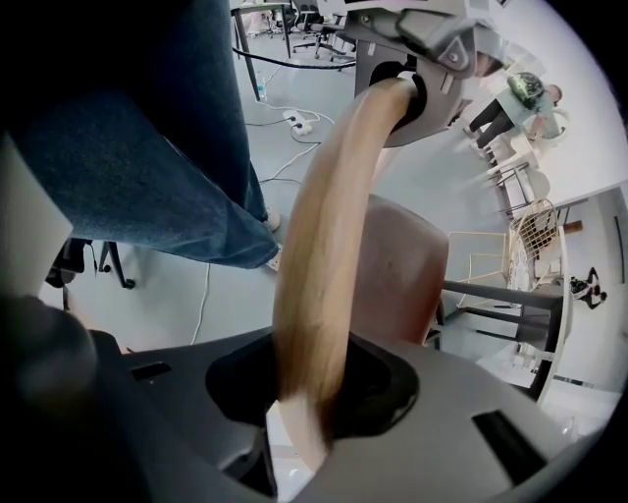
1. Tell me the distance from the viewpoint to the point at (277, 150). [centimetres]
76.2 cm
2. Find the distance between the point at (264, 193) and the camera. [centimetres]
73.1 cm
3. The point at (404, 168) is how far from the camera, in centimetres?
86.9 cm
